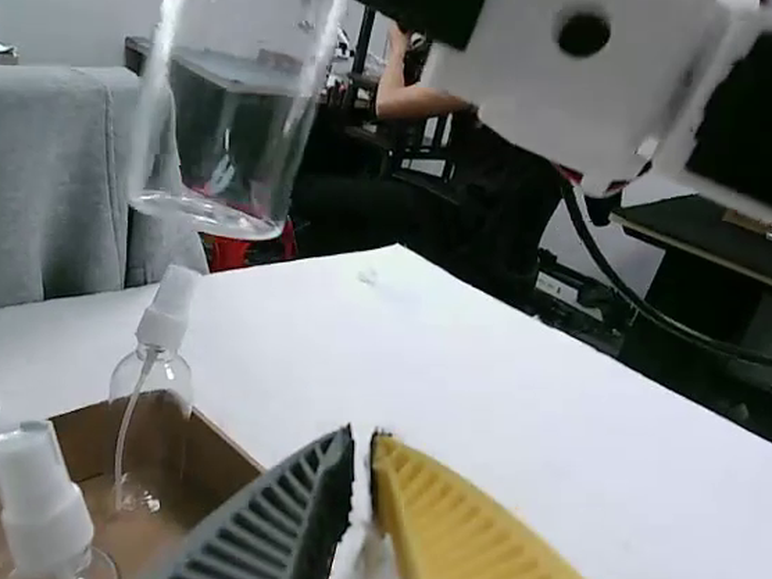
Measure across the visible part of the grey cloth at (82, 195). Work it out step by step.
Physical size ≈ 17.4 cm
Edges: (82, 70), (82, 293)
Size in the image = 293 − 70 = 223 px
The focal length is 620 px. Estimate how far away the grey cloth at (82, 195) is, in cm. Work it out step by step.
Depth = focal length × physical size ÷ size in the image = 620 × 17.4 ÷ 223 = 48.4 cm
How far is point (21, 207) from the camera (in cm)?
44.6
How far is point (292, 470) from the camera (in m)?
0.108
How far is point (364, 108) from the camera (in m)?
1.969
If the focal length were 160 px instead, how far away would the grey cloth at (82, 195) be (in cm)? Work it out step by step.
Depth = focal length × physical size ÷ size in the image = 160 × 17.4 ÷ 223 = 12.5 cm
